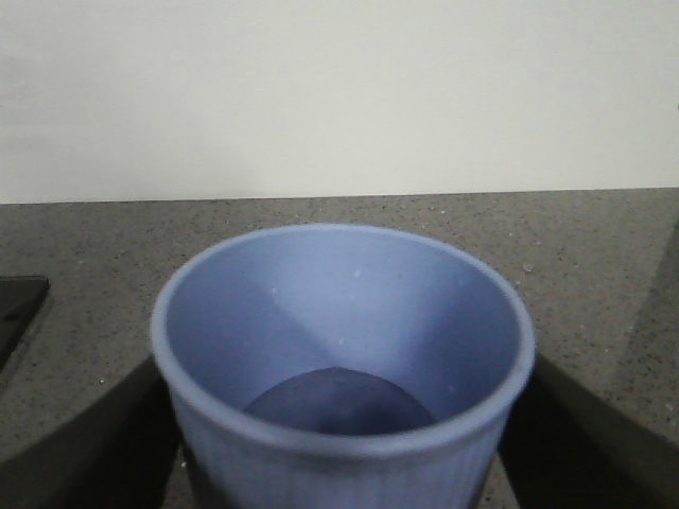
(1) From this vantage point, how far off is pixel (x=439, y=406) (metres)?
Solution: 0.120
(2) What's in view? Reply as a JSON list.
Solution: ["cup", "speckled surface", "white wall", "dark object at the left edge"]
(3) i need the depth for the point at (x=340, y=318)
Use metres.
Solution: 0.129
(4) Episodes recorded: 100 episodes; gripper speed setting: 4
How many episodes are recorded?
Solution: 100 episodes
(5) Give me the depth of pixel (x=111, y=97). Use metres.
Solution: 0.342
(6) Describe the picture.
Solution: A blue cup is seen close up from slightly above, in front of a speckled grey-brown surface and a plain white wall.
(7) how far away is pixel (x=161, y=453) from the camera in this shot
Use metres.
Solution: 0.098
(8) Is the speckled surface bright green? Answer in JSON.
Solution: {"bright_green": false, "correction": "The speckled surface is grey-brown."}
